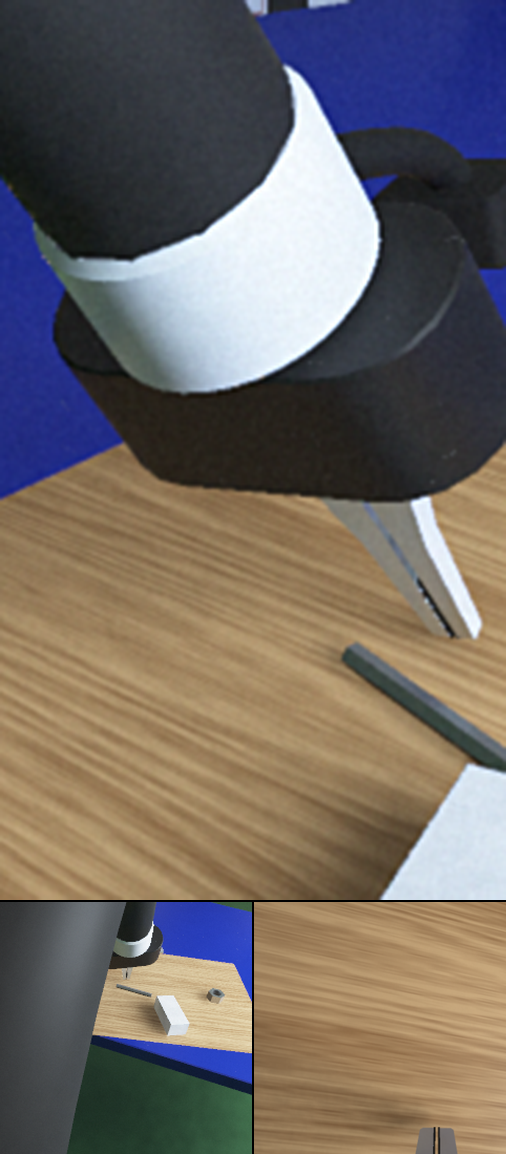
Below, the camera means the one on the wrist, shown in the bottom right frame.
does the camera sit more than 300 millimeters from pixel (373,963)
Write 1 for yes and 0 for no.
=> 0
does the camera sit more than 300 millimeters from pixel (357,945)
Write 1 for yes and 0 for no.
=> 0
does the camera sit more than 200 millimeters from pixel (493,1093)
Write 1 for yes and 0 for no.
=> 0
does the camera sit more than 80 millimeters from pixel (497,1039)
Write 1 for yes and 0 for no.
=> 1
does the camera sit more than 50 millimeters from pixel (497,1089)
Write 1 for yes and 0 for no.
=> 1
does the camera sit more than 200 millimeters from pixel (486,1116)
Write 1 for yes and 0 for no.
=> 0
